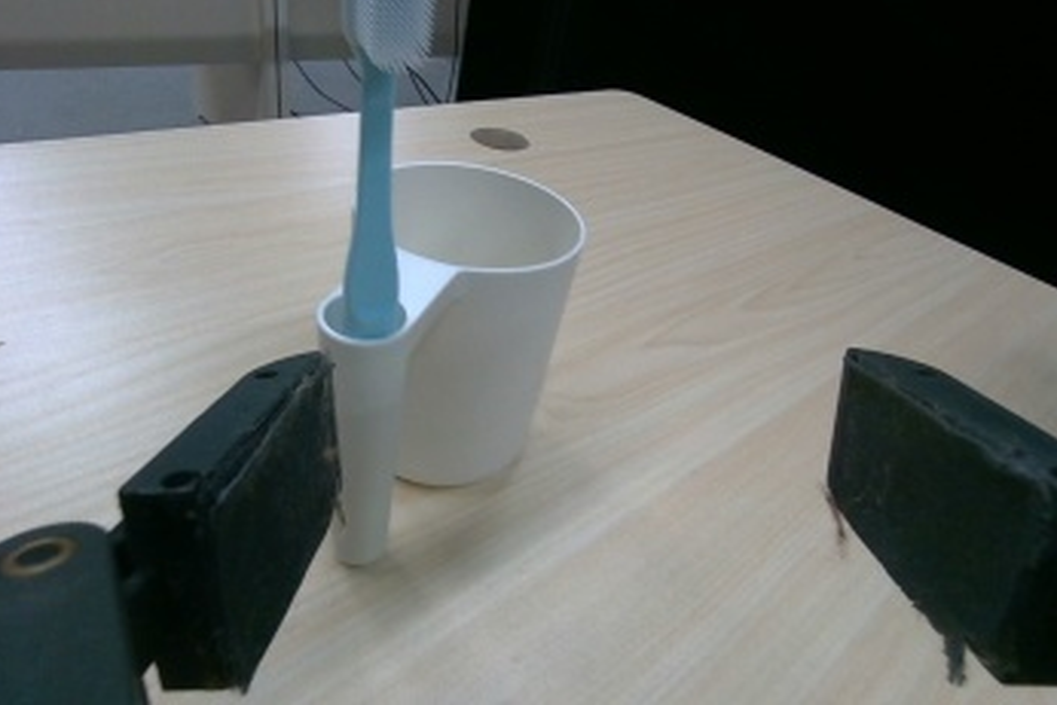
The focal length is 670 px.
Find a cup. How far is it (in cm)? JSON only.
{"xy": [438, 386], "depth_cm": 21.0}
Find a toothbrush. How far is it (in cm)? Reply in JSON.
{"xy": [371, 288], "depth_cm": 14.4}
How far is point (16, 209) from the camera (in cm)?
33.8
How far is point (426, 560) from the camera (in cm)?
21.7
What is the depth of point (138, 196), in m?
0.369
